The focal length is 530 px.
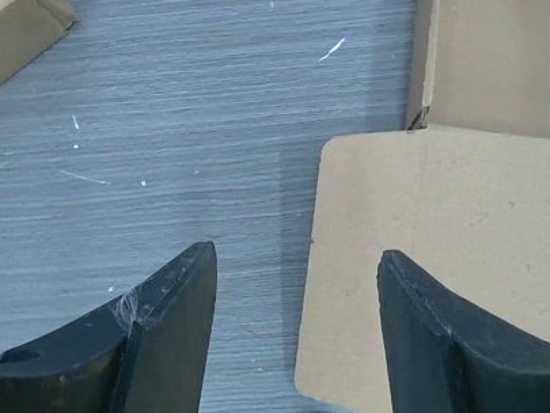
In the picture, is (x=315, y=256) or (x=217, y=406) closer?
(x=315, y=256)

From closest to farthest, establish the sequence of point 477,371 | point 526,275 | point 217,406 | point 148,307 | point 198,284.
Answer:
point 477,371, point 148,307, point 198,284, point 526,275, point 217,406

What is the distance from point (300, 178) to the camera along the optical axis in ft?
1.165

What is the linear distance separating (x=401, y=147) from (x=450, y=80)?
86 millimetres

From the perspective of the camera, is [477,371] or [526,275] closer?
[477,371]

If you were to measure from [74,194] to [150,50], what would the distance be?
0.374 ft

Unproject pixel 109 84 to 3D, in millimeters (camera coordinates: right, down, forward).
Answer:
(-117, -86, 378)

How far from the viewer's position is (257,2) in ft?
1.240

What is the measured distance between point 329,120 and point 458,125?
0.086m

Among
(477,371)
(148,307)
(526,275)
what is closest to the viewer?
(477,371)

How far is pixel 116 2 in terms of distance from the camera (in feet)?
1.272

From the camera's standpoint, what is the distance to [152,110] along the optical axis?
1.221ft

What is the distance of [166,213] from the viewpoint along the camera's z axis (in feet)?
1.181

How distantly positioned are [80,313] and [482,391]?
332 mm

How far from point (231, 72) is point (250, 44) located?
0.081ft

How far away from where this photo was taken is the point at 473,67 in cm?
35.5

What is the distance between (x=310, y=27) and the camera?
0.371m

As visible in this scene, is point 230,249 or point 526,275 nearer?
point 526,275

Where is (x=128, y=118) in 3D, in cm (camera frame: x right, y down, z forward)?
(-10.2, -6.1, 37.3)

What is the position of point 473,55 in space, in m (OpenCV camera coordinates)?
(0.137, -0.104, 0.357)

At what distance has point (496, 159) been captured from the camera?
0.298m

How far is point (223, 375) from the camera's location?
341 mm

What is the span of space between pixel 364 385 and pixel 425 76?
0.187 metres
